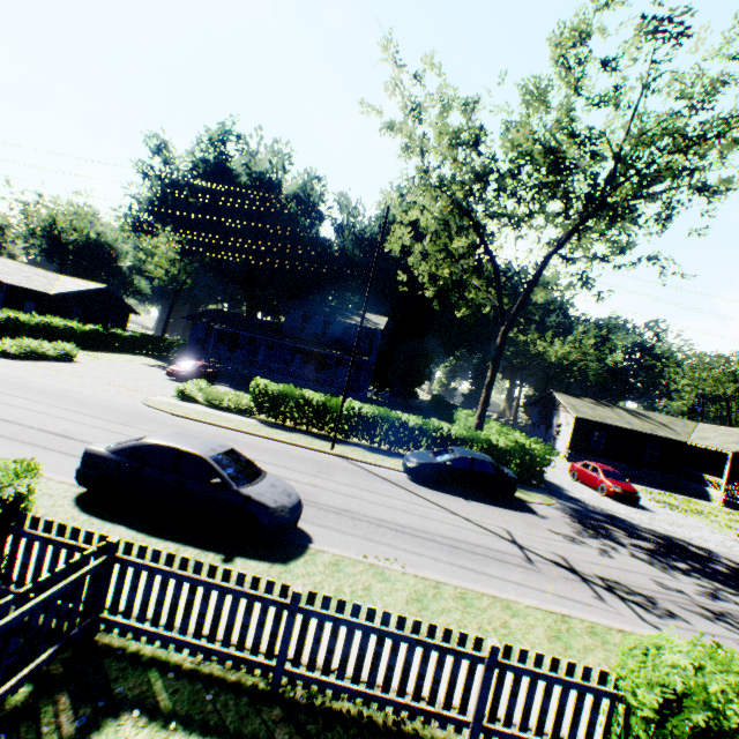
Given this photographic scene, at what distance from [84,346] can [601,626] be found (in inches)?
1732

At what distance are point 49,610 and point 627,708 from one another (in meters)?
6.80

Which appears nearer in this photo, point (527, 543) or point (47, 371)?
point (527, 543)

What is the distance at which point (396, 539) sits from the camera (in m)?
9.79

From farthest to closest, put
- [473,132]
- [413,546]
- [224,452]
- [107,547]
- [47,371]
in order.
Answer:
[47,371] → [473,132] → [413,546] → [224,452] → [107,547]

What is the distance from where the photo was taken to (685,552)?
1465cm

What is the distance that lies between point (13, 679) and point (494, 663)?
5.22 meters

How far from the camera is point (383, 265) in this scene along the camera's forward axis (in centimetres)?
6062

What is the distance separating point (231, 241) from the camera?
50.0m

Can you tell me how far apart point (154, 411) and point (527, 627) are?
55.5 feet

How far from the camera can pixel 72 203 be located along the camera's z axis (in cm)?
7225

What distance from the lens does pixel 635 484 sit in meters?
30.9

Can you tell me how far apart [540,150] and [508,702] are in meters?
19.0

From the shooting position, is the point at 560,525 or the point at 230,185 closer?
the point at 560,525

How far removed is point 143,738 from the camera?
3.79m

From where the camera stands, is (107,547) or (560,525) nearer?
(107,547)

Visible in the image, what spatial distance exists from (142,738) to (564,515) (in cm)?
1638

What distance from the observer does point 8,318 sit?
28.4 metres

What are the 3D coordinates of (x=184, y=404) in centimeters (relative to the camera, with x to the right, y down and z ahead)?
(-1007, 191, 2008)

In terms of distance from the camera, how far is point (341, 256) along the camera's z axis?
63.3 m

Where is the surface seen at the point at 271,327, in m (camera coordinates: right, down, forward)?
(-11.40, -4.92, 43.16)

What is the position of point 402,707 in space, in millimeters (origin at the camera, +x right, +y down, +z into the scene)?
(408, 4188, 4582)

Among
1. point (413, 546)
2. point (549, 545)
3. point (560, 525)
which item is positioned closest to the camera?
point (413, 546)
